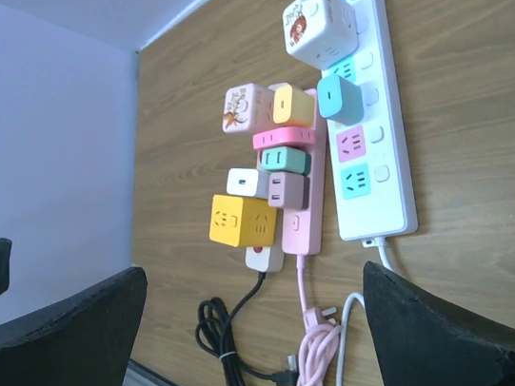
Query: Give me the width of the teal plug at [339, 95], please.
Result: ~4.4cm
Query: Guess how far the pink power strip at [301, 238] is from the lens.
Result: ~45.5cm
Query: In this picture, how far from the camera is the teal plug at [339, 95]?
Result: ~36.7cm
